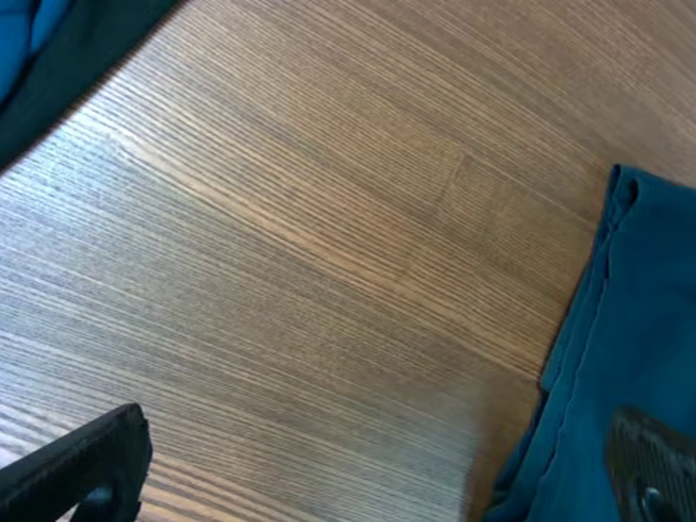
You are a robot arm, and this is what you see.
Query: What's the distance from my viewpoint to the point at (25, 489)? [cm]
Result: about 6.7 cm
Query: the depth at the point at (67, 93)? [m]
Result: about 0.226 m
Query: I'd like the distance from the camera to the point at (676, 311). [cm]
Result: about 30.9 cm
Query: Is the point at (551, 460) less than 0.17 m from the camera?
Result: no
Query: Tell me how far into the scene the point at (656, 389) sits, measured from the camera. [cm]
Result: about 30.2 cm
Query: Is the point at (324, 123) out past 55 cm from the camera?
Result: no
